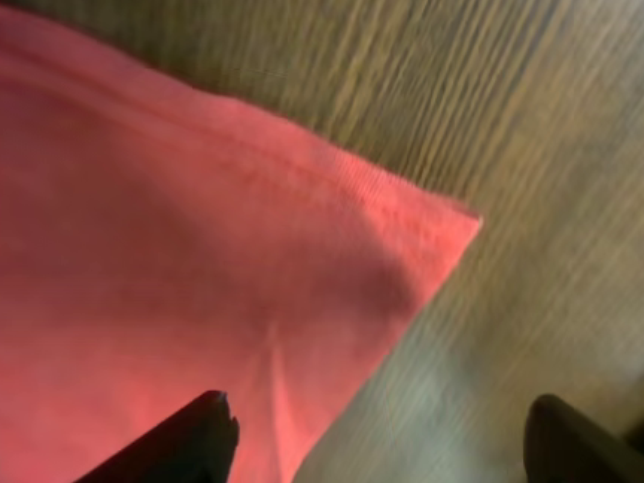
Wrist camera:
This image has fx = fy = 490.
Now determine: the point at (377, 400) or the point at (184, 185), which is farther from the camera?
point at (377, 400)
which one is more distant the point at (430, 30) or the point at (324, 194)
point at (324, 194)
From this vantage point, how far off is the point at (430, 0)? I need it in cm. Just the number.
9.0
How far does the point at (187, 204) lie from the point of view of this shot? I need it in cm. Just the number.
13.0
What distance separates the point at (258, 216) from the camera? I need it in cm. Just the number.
12.9
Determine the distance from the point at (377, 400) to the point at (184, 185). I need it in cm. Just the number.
9.7
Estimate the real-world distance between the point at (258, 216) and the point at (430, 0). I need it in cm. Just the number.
6.6
